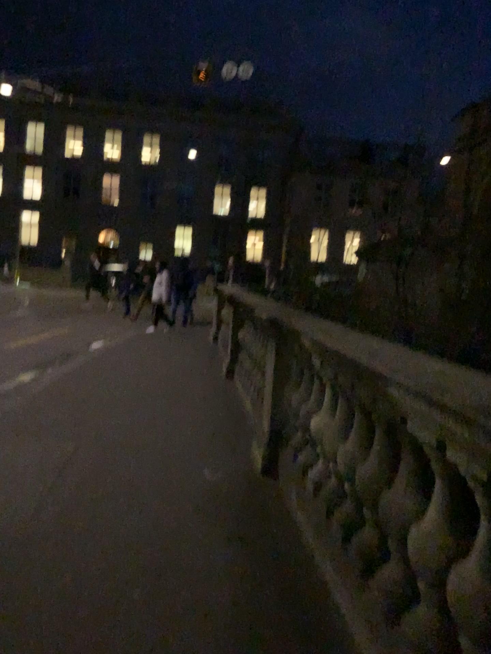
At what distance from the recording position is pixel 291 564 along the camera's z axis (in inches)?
102

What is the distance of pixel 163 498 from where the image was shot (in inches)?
131

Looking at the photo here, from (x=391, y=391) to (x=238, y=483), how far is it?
91.3 inches

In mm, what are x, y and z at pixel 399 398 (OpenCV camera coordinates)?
(425, 217, 1510)

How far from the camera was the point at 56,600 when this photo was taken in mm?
2238

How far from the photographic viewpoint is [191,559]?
260 cm

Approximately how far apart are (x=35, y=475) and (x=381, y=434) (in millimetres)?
2509

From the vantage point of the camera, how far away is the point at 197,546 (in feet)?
8.96

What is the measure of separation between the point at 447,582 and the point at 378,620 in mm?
584

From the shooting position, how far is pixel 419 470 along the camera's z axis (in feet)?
5.74

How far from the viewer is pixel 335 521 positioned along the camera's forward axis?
8.13 ft

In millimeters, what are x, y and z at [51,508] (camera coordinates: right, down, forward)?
(-1101, 1075, 3125)

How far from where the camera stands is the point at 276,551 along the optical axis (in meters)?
2.71

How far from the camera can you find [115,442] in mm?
4340

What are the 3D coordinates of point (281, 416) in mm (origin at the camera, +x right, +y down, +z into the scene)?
(242, 635, 3604)

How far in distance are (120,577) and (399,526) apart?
1.29 m
